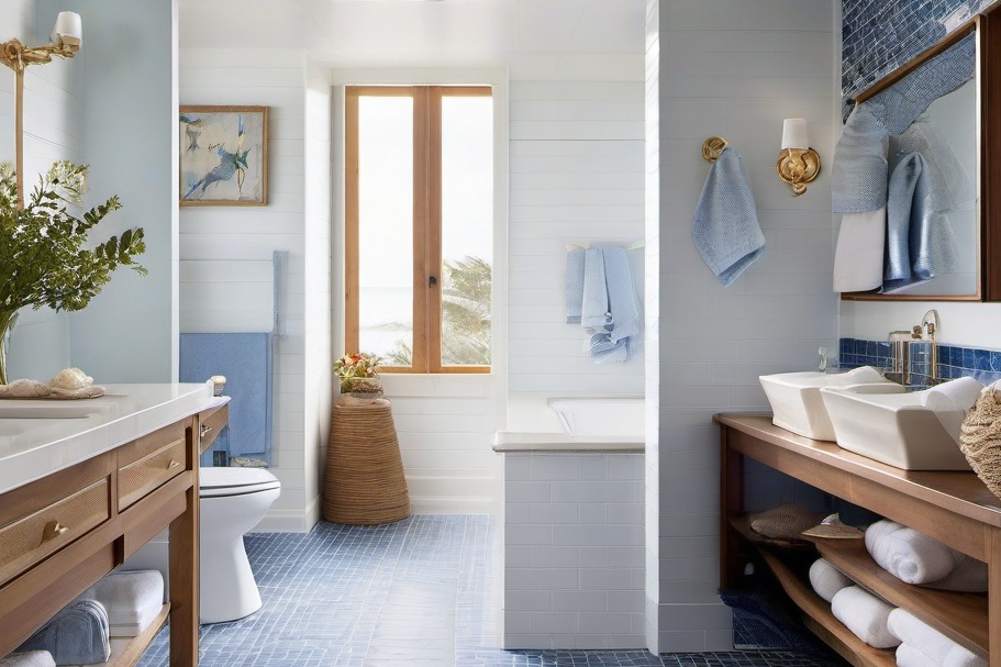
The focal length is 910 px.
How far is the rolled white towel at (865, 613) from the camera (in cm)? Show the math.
Opposite edges: (831, 601), (900, 643)
Physical size ≈ 19.4 cm
Apparent size = √((900 - 831)² + (643 - 601)²) = 81 px
Depth = focal length × physical size / apparent size = 910 × 19.4 / 81 = 218.0 cm
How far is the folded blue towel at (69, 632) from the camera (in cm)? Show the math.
Opposite edges: (18, 649), (110, 649)
Physical size ≈ 21.8 cm
Apparent size = 110 - 18 = 92 px
Depth = focal length × physical size / apparent size = 910 × 21.8 / 92 = 215.6 cm
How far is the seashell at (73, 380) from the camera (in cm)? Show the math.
Opposite edges: (48, 382), (93, 382)
Physical size ≈ 11.2 cm
Apparent size = 93 - 48 = 45 px
Depth = focal length × physical size / apparent size = 910 × 11.2 / 45 = 226.5 cm
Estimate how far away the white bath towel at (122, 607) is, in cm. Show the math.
Opposite edges: (84, 597), (164, 597)
Physical size ≈ 21.5 cm
Apparent size = 164 - 84 = 80 px
Depth = focal length × physical size / apparent size = 910 × 21.5 / 80 = 244.6 cm
